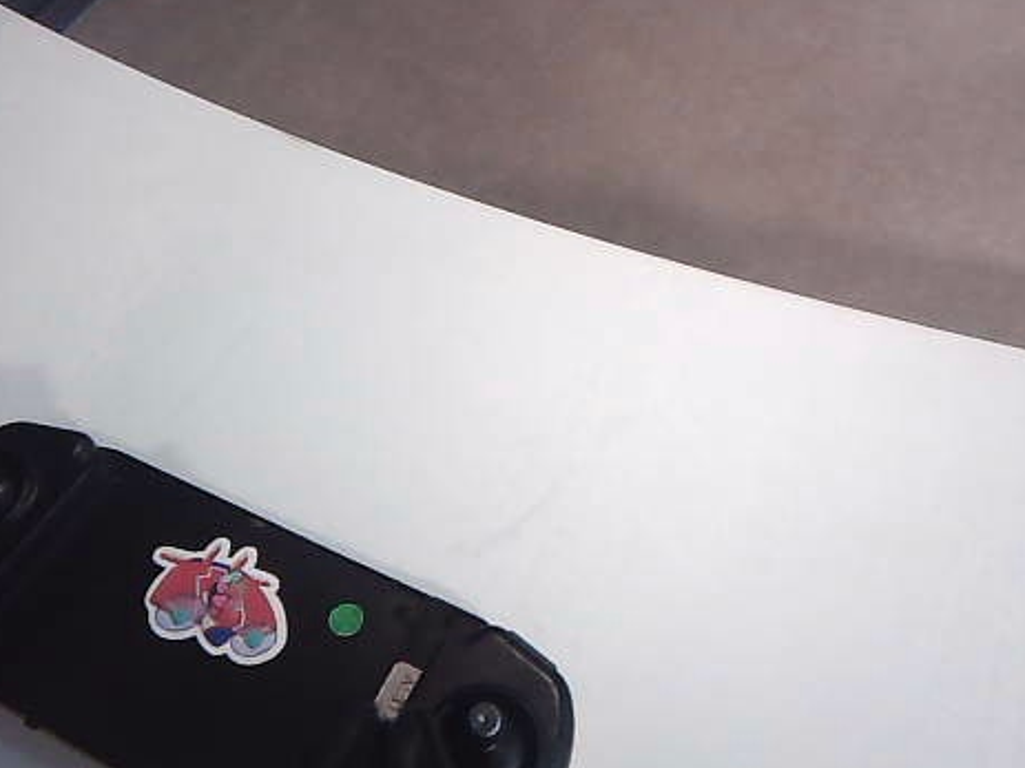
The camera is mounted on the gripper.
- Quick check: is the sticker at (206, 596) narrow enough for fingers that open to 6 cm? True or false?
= True
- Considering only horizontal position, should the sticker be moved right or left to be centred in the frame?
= right
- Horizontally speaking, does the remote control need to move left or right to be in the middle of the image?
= right
